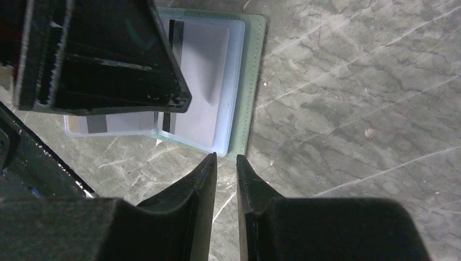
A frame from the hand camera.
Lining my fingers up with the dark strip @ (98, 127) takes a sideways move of 3.8 in left.
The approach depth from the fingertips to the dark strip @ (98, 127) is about 1.3 in.
